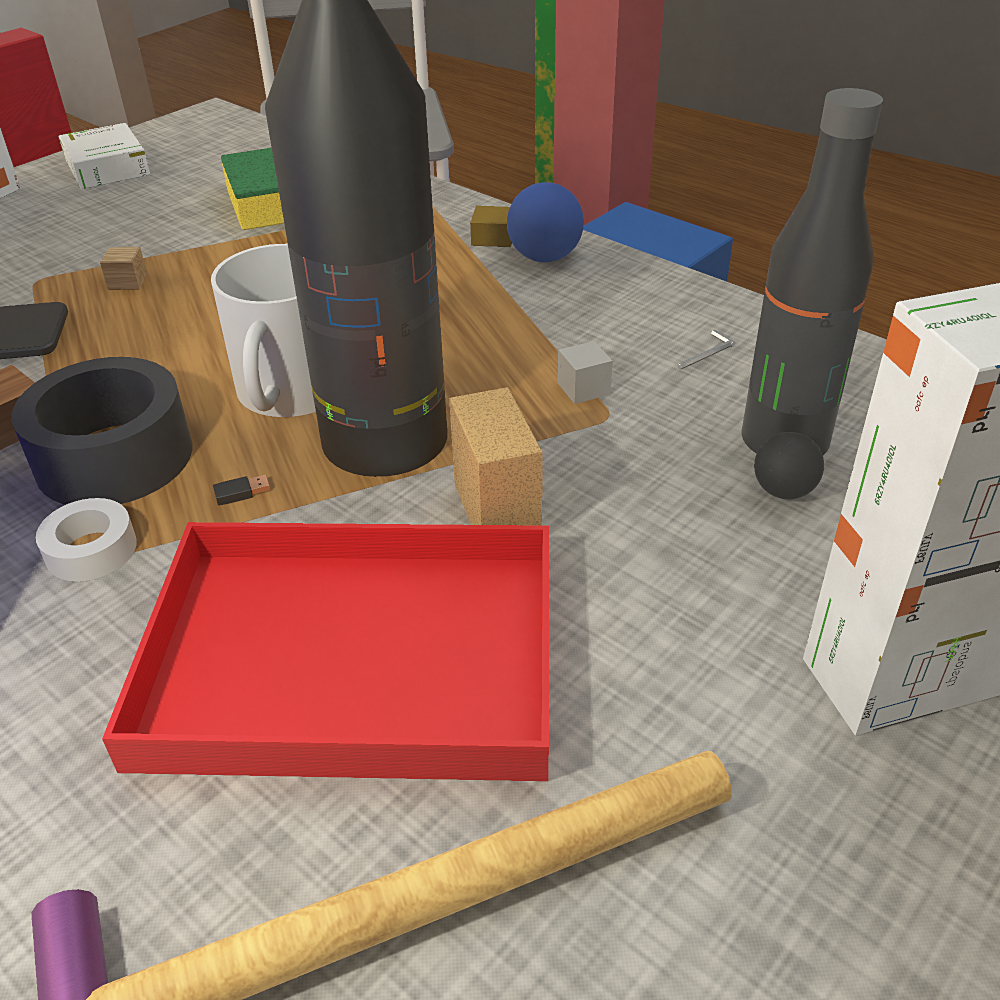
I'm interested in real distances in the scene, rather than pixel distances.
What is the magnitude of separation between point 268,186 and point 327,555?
47.3cm

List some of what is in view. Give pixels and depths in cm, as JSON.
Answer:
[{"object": "cube", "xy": [123, 268], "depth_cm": 87.0}, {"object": "block", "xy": [490, 226], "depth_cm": 91.9}]

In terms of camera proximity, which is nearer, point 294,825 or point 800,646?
point 294,825

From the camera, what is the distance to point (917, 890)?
45.9 centimetres

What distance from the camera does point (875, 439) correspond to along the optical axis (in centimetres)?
45.0

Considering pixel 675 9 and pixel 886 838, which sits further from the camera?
pixel 675 9

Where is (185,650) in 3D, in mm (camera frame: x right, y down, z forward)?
(-174, 83, 570)

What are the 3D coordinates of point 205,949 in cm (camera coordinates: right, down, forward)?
(-12.0, 18.4, 42.1)

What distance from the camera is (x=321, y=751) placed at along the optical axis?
0.50 m

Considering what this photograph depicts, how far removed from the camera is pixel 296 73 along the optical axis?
0.53m

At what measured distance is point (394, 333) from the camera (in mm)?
619

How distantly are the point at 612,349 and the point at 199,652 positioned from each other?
1.302ft

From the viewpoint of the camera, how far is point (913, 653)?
48.8 centimetres

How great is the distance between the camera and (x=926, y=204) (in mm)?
3095

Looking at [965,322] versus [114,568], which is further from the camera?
[114,568]

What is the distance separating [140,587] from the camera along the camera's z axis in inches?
24.10

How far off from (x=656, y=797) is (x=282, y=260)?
0.48 metres

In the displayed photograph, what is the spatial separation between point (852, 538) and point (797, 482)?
153 millimetres
